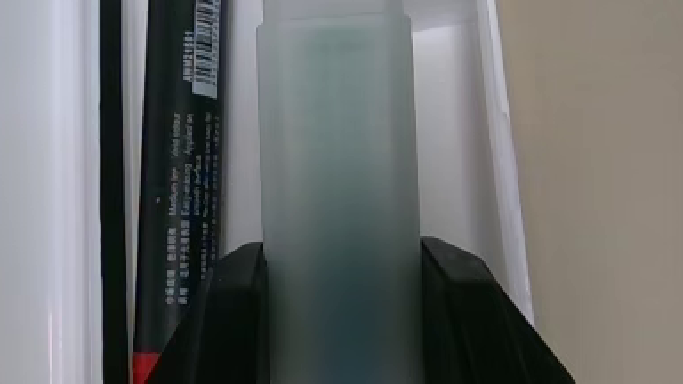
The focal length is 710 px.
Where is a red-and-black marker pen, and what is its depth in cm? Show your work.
Position in the image: (180, 153)
Opposite edges: (140, 170), (222, 173)
Span in the image = √((222 − 140)² + (173 − 170)²) = 82 px
Actual span ≈ 1.8 cm
Distance from the camera = focal length × actual span ÷ span in the image = 710 × 1.8 ÷ 82 = 15.6 cm
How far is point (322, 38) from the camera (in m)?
0.112
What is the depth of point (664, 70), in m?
0.142
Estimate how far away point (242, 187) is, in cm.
15.6
